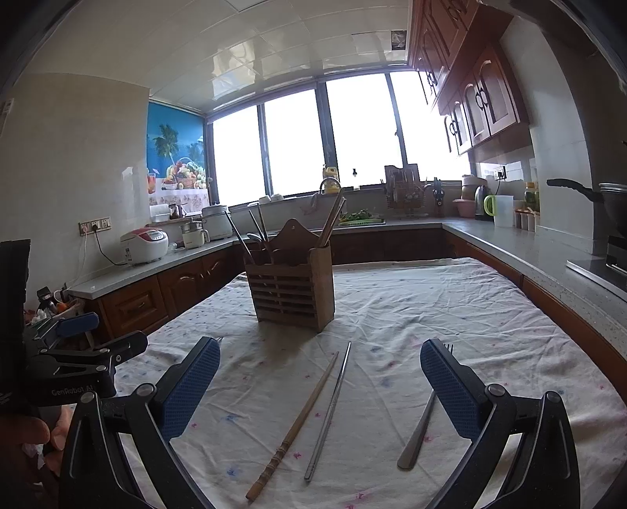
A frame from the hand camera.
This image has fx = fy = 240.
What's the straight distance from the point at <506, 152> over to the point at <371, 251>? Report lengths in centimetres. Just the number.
118
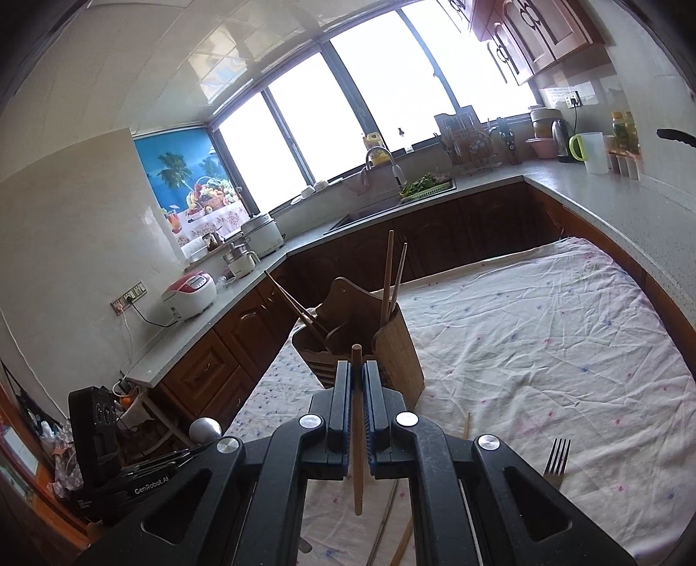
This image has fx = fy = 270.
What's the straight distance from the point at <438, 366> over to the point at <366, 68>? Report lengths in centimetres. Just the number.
211
